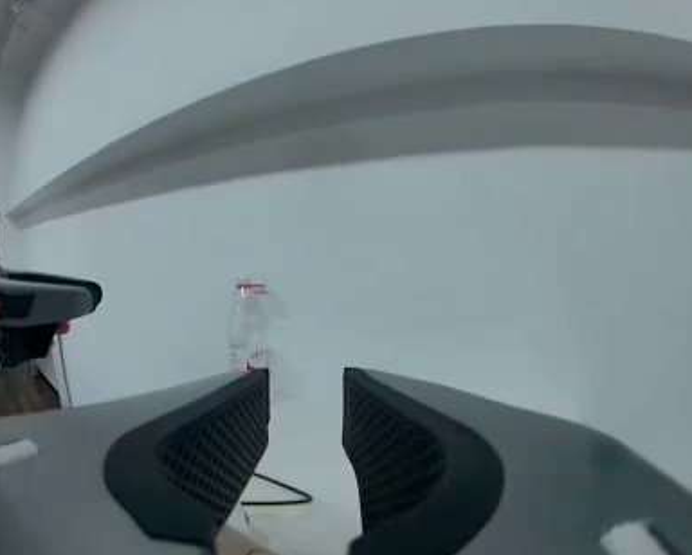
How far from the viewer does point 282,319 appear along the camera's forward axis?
627 mm

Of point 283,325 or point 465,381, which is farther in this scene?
point 283,325

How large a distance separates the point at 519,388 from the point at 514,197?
36.0 cm

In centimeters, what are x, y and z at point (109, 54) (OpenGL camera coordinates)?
(-87.7, 81.8, -58.4)

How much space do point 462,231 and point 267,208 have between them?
16.85 inches

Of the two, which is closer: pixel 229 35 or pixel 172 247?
pixel 229 35

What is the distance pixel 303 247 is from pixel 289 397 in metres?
0.368

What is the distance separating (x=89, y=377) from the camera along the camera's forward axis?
3.539 feet

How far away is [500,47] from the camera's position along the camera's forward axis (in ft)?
1.112

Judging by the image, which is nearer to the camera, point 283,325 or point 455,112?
point 455,112

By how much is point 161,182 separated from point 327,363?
0.753 metres

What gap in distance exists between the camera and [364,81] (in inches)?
18.05

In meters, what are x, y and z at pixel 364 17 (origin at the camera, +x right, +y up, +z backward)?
(0.046, 0.441, -0.345)

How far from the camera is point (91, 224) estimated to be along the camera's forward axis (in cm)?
92.5

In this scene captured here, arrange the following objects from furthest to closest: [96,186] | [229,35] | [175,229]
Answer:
[96,186] → [175,229] → [229,35]

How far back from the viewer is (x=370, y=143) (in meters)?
0.519

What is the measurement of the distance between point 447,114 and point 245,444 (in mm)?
582

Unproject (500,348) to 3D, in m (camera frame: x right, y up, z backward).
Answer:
(0.291, -0.138, -0.489)

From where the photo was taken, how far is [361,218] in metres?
0.544

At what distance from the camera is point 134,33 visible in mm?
531

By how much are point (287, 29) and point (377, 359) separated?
0.689 metres

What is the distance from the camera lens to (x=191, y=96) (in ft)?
1.532

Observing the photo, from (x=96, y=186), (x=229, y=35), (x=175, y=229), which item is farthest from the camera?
(x=96, y=186)
